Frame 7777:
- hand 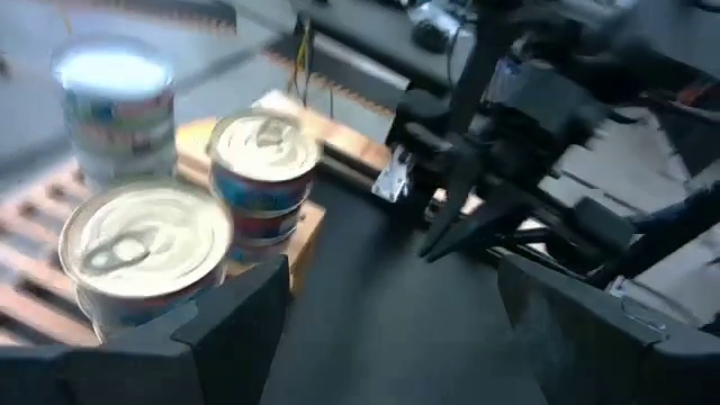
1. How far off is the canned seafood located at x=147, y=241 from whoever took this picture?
~0.208m
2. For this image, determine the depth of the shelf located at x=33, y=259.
~0.302m
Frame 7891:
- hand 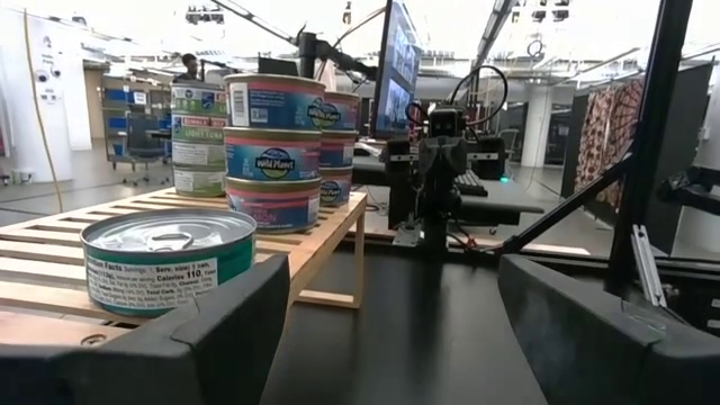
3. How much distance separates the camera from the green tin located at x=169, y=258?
~0.166m
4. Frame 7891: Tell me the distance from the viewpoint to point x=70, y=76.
~5.113m
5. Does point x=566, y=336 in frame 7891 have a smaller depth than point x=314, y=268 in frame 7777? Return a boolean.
true
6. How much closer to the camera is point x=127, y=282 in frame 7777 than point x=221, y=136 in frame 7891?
0.237m
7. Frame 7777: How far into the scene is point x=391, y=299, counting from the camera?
~0.574m
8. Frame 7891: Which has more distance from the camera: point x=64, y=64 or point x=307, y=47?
point x=64, y=64
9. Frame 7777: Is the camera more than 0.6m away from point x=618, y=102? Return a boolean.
false
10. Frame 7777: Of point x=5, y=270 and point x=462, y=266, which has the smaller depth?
point x=5, y=270
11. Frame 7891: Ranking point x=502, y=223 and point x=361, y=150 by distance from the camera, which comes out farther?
point x=361, y=150
